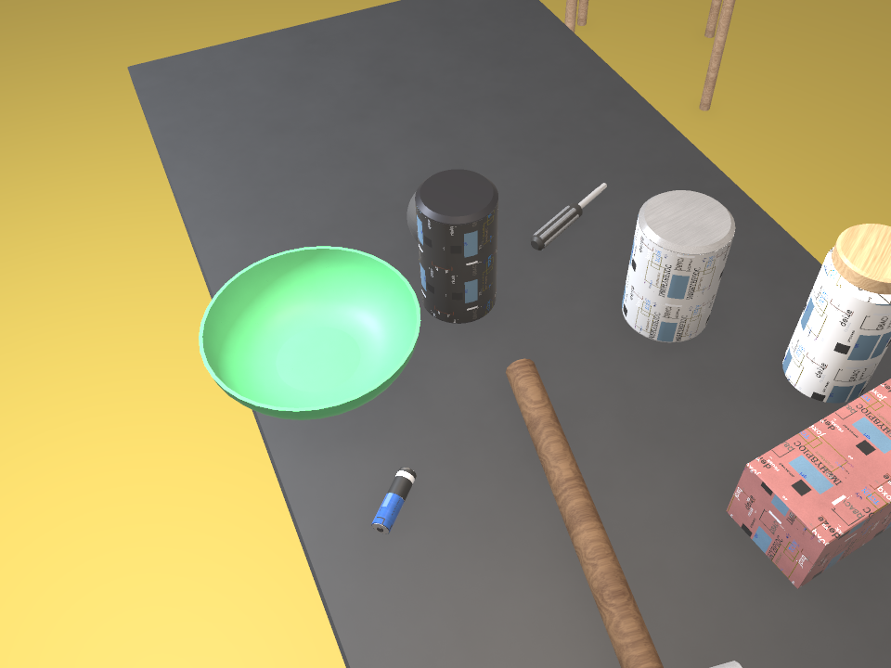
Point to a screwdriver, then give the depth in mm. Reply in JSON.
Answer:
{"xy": [561, 221], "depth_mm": 807}

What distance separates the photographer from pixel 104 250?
200.6cm

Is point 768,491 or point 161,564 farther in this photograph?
point 161,564

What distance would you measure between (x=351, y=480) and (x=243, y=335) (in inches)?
6.56

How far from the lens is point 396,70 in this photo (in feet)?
3.324

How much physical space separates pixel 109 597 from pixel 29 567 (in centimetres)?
16.3

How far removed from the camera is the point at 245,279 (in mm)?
729

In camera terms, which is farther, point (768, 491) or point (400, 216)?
point (400, 216)

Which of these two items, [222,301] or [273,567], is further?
[273,567]

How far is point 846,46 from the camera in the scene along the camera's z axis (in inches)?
98.09

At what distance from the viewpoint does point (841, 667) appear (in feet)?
1.784

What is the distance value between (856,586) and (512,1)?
0.829m

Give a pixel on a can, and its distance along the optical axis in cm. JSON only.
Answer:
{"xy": [458, 244], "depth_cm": 67.1}

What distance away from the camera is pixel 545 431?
63.9 centimetres

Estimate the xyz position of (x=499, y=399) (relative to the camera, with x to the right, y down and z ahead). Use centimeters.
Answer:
(4.4, 5.3, 69.1)

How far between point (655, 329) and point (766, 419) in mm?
112

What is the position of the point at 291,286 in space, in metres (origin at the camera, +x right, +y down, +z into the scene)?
(-0.134, -0.042, 0.750)

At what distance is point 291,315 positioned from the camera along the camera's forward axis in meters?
0.747

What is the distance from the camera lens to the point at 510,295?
0.767 metres
